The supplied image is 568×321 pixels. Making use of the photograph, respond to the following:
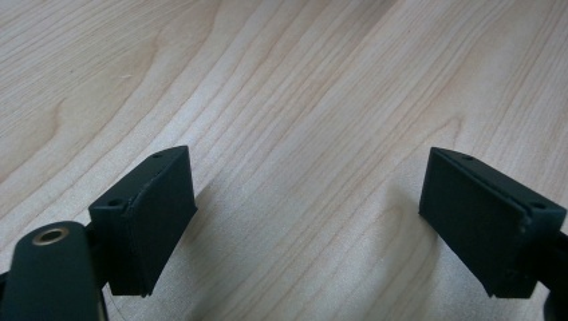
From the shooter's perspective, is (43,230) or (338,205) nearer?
(43,230)

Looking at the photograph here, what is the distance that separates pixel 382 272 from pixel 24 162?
0.455 feet

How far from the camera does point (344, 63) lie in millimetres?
135

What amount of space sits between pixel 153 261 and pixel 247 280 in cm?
3.5

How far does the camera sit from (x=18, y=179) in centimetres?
10.9

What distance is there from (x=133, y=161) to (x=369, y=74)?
10.7cm

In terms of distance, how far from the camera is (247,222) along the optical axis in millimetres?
102

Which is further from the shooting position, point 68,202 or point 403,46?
point 403,46

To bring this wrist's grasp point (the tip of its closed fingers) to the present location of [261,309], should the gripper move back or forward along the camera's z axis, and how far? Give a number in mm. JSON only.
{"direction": "back", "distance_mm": 22}

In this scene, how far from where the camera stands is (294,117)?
12.1 centimetres

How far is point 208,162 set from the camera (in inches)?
4.41

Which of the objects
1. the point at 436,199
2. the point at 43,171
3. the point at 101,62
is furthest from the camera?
the point at 101,62

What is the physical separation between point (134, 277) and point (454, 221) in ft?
0.27

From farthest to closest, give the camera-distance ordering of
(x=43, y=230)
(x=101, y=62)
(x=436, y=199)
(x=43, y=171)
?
(x=101, y=62)
(x=43, y=171)
(x=436, y=199)
(x=43, y=230)

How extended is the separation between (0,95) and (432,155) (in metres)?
0.17

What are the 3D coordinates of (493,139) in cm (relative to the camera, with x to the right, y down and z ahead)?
(8.5, -0.9, 11.7)

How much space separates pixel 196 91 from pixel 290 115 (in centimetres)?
4.3

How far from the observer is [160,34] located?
0.469ft

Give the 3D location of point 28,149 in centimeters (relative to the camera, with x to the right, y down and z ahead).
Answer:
(-10.1, -0.5, 11.4)

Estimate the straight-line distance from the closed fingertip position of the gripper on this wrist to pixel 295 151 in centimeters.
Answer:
0.8

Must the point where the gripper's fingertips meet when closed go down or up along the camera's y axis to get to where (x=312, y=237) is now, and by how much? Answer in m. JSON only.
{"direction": "down", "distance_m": 0.024}

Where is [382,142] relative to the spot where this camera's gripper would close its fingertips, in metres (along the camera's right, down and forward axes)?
(0.030, -0.009, 0.005)

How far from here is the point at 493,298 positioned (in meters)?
0.09

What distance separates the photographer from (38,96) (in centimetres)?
12.6

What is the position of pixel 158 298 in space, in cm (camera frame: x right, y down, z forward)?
(-4.0, 4.4, 9.1)

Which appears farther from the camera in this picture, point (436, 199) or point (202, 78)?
point (202, 78)

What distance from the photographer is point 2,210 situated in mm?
103
